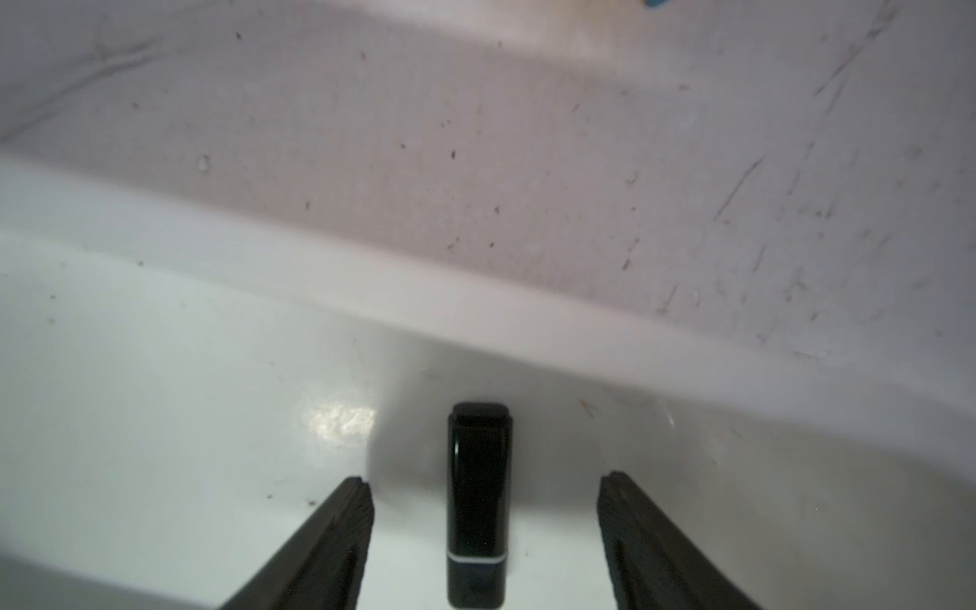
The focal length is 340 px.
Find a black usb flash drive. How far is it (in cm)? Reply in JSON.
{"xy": [477, 501], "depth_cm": 9.5}
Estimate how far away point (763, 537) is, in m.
0.11
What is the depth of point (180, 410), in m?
0.10
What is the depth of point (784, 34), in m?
0.09
